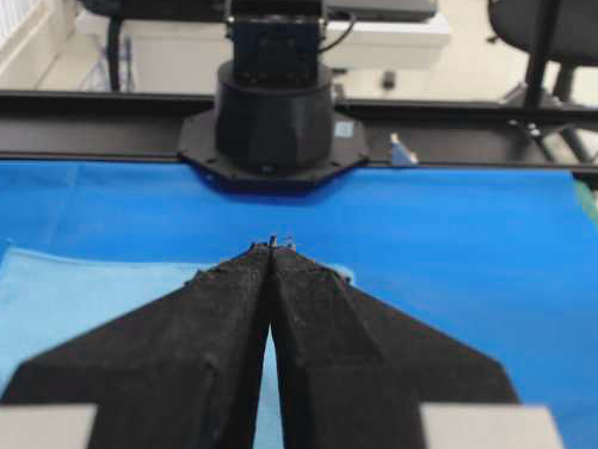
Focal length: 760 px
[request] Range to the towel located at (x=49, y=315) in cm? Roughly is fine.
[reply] 12 centimeters
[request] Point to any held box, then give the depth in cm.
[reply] No held box in view
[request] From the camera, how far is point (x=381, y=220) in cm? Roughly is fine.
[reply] 71 centimeters
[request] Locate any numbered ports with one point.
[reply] No numbered ports in this image
